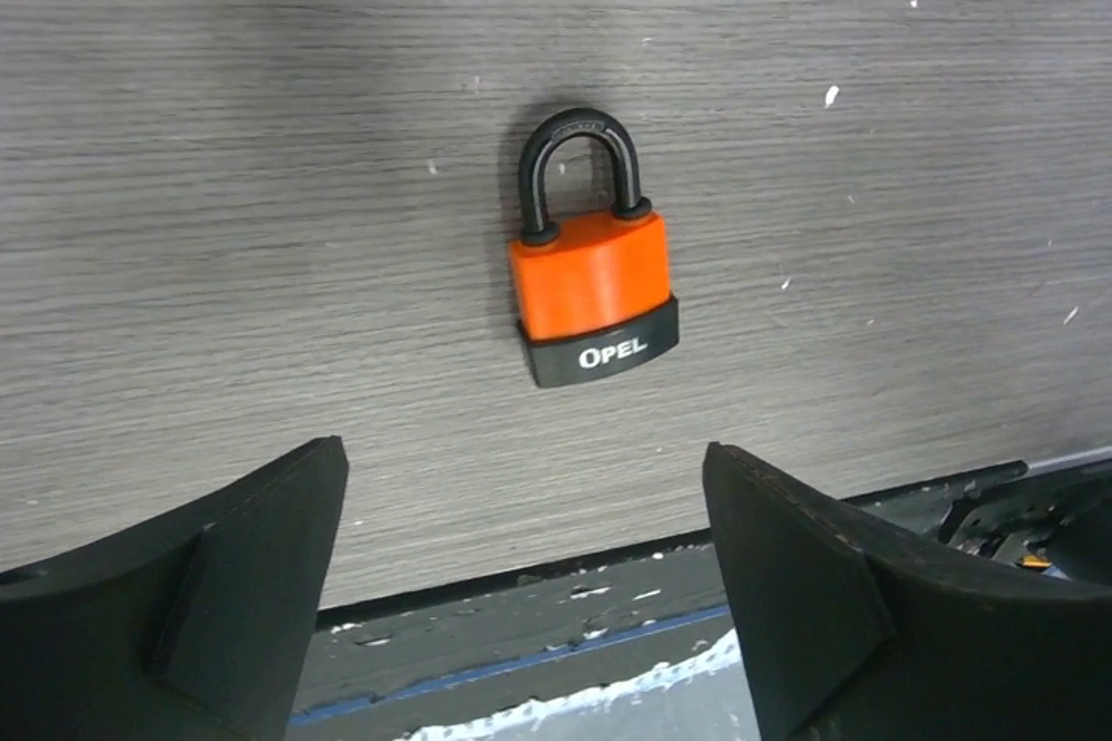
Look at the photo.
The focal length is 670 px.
### How big is the orange padlock along its longest side? Roughly is fine.
I make the orange padlock about 7 cm.

### I need the width of the orange padlock. Roughly is fine.
Close to 4 cm.

### Depth reading at the table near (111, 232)? Roughly is fine.
Around 15 cm.

